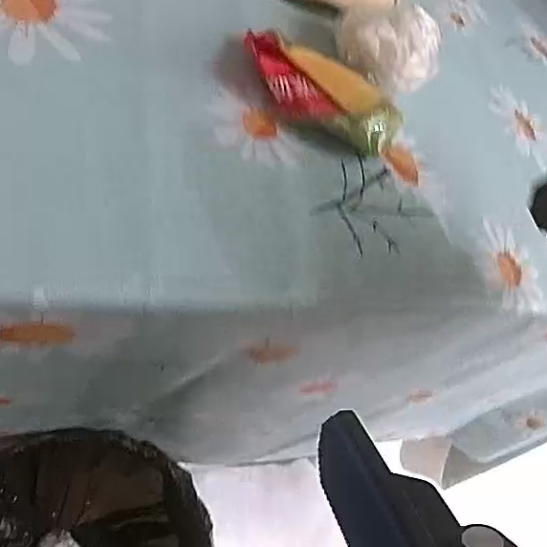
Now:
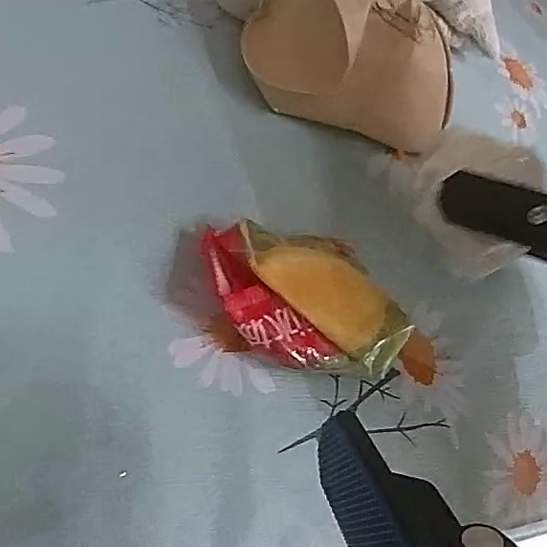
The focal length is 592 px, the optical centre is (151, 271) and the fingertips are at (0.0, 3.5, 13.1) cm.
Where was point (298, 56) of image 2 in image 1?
out of view
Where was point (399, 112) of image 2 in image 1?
out of view
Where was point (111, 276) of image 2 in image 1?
[161, 80]
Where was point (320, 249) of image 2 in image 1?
[322, 55]
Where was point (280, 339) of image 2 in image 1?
[300, 95]
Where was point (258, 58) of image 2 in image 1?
out of view
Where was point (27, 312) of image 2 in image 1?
[98, 100]
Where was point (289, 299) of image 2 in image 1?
[307, 72]
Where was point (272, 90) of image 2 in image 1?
out of view
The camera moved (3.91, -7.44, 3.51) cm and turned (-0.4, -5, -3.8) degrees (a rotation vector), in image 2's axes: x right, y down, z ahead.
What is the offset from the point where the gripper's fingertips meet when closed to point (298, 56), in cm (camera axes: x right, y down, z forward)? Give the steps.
Same point in image 1: out of view, so can't triangulate
Depth ≈ 20.3 cm
Right of the camera ≈ 5.4 cm
Down from the camera ≈ -7.9 cm
From the fingertips = (right, down, depth) - fingertips = (5.4, -7.9, 20.3) - (0.0, 3.5, 13.1) = (5.4, -11.4, 7.2) cm
Between the fingers? no
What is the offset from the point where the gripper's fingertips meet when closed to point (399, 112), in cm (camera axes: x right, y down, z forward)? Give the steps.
Same point in image 1: out of view, so can't triangulate
Depth ≈ 21.3 cm
Right of the camera ≈ 9.8 cm
Down from the camera ≈ -6.3 cm
From the fingertips = (right, down, depth) - fingertips = (9.8, -6.3, 21.3) - (0.0, 3.5, 13.1) = (9.8, -9.8, 8.2) cm
Between the fingers? no
